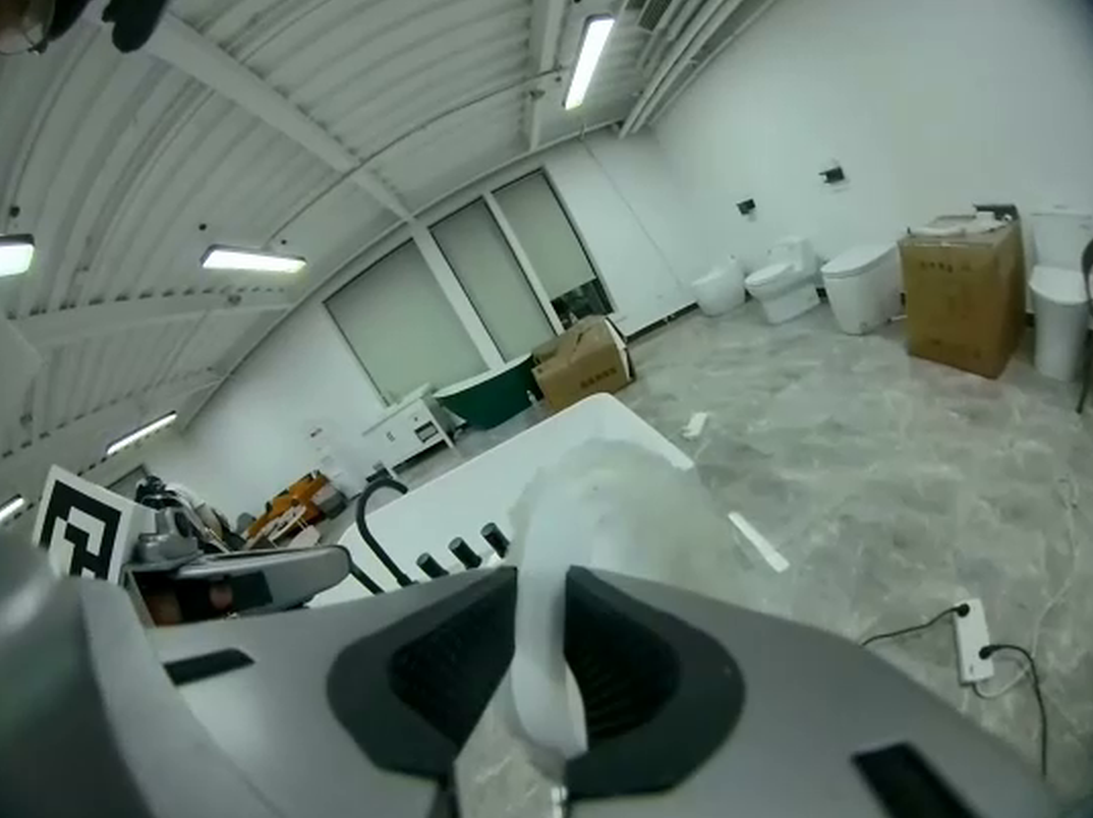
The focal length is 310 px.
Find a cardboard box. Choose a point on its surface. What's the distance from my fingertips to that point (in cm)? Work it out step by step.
Where the fingertips would meet: at (522, 565), depth ~ 10.7 cm
Cardboard box: at (585, 361), depth ~ 259.2 cm
Forward = object depth - fingertip depth = 259.2 - 10.7 = 248.5 cm
Right of the fingertips ~ 38.2 cm
Down from the fingertips ~ -56.0 cm
Total distance = sqrt(forward**2 + right**2 + down**2) = sqrt(248.5**2 + 38.2**2 + (-56.0)**2) = 257.6 cm
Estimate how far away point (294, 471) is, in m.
4.24
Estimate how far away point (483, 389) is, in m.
3.45
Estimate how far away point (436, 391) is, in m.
4.18
